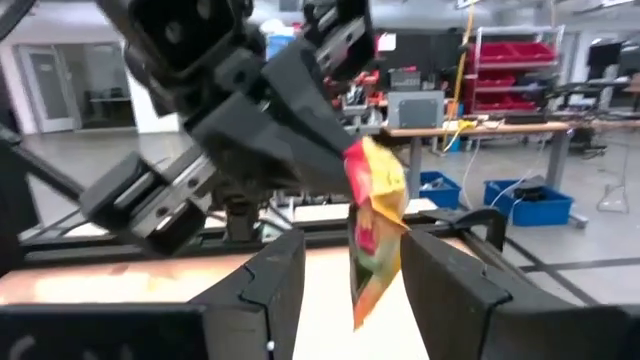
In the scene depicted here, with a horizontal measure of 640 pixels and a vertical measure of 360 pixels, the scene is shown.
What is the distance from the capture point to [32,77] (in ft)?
14.967

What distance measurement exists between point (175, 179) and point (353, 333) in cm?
27.4

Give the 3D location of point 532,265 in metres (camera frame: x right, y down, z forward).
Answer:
(1.262, 0.503, 1.916)

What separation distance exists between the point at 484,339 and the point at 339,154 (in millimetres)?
94

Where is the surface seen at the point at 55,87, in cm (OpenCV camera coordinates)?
(-386.3, -136.4, 464.1)

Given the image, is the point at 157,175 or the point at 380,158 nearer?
the point at 380,158

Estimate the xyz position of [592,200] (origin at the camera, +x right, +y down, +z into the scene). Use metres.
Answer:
(2.348, 0.165, 2.770)

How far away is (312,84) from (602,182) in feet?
13.447

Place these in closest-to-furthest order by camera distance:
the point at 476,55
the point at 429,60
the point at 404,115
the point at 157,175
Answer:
the point at 157,175
the point at 404,115
the point at 476,55
the point at 429,60

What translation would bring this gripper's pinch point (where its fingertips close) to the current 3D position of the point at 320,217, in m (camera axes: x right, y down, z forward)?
(-0.012, 0.050, 0.507)

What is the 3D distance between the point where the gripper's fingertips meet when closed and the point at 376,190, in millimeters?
19

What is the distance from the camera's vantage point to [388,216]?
4.47 inches

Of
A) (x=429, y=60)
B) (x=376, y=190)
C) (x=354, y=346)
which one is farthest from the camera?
(x=429, y=60)

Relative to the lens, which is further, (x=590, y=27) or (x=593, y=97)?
(x=590, y=27)

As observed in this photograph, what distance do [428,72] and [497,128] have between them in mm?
2557

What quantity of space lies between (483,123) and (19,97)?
5925mm

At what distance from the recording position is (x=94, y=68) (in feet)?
15.357

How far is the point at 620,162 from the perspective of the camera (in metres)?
3.684

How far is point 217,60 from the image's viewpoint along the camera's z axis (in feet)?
0.543

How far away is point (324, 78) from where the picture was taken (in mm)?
202

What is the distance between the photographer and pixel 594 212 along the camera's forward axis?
8.334 feet

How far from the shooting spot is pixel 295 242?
0.292ft

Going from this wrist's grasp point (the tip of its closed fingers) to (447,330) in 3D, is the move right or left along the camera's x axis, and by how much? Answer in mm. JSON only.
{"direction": "right", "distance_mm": 19}

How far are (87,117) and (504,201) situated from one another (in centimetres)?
561.8

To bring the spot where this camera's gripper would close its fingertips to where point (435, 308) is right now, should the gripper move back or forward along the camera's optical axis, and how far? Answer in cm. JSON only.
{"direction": "back", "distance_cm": 2.9}

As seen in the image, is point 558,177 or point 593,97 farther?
point 593,97

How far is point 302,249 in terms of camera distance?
0.091 m
